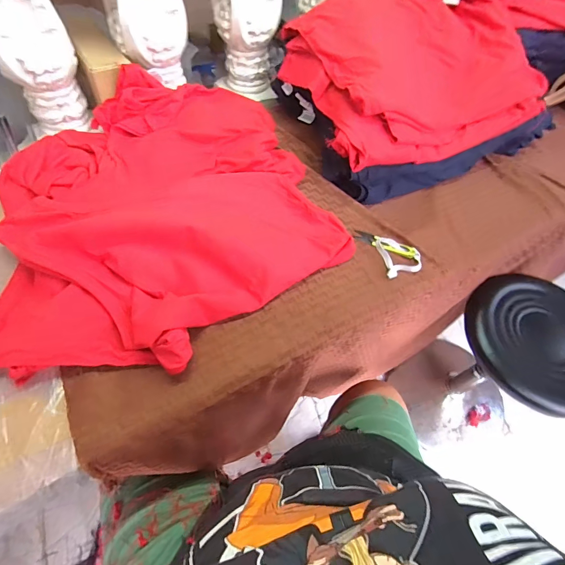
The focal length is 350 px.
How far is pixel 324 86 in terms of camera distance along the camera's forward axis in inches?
24.11

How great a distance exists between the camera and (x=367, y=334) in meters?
0.541

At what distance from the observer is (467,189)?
69.1 cm

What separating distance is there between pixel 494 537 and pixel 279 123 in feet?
2.468

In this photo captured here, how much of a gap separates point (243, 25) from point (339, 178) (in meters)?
0.379

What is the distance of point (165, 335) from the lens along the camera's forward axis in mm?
396

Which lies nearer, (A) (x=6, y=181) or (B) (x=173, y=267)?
(B) (x=173, y=267)

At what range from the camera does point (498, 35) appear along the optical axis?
0.726 m

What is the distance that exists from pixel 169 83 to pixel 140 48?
88 millimetres

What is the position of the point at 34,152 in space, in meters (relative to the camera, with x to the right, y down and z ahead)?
(-0.414, -0.218, 0.581)

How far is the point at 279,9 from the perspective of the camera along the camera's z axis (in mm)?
698

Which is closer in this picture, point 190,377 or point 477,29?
point 190,377

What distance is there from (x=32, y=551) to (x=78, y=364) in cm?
77.9

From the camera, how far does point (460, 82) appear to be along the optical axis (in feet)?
2.246

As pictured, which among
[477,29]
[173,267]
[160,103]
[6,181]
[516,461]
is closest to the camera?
[173,267]

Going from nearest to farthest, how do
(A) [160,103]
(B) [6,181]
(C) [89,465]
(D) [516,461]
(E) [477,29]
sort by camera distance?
(C) [89,465] < (B) [6,181] < (A) [160,103] < (E) [477,29] < (D) [516,461]

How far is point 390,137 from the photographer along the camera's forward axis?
1.838 ft

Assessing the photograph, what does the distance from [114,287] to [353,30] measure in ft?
2.096

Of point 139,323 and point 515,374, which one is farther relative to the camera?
point 515,374

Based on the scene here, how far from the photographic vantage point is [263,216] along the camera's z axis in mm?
527

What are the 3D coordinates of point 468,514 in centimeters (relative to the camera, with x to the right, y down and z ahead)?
(11.2, 14.0, 20.9)

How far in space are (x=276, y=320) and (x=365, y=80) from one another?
42.8 cm

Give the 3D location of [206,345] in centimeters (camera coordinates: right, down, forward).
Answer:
(-9.6, 8.0, 44.2)
